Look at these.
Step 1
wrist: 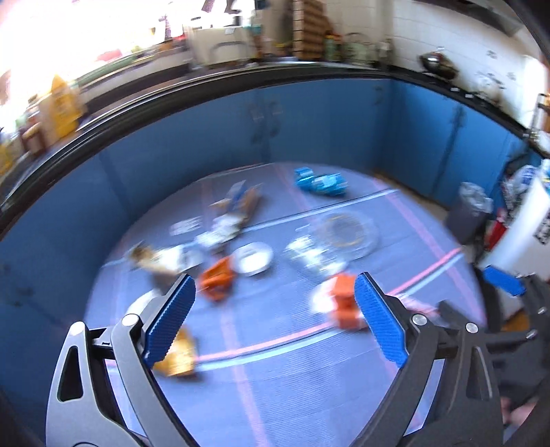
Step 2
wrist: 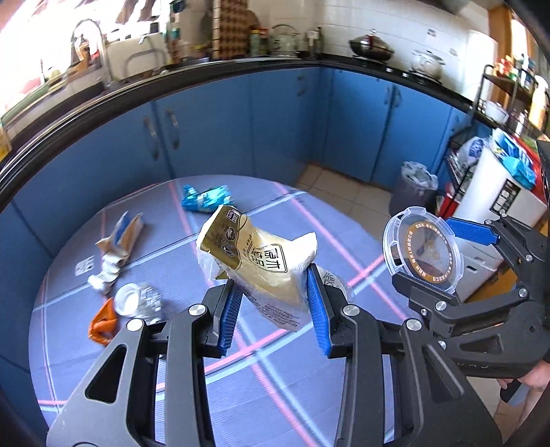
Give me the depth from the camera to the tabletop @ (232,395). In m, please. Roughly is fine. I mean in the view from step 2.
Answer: around 0.14 m
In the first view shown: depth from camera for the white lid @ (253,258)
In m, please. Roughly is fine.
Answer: around 0.27 m
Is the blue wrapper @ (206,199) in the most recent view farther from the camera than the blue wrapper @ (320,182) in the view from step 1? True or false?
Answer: false
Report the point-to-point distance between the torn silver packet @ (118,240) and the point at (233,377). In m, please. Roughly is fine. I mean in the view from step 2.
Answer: around 0.23 m
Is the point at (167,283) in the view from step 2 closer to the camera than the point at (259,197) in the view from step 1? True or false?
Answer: true
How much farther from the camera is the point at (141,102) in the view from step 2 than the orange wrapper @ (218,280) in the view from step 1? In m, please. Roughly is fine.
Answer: 0.11 m
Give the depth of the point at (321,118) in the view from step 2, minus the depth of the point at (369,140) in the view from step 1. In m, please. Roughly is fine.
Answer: 0.21 m
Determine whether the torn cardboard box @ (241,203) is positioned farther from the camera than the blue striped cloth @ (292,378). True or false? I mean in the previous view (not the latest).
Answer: true
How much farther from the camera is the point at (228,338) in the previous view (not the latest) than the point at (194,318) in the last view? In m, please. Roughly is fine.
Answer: 0.13 m
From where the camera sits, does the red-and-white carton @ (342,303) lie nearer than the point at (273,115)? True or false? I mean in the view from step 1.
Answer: true
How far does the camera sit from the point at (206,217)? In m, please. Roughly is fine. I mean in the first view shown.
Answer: around 0.33 m
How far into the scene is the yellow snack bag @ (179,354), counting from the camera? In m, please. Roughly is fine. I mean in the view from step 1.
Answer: around 0.17 m
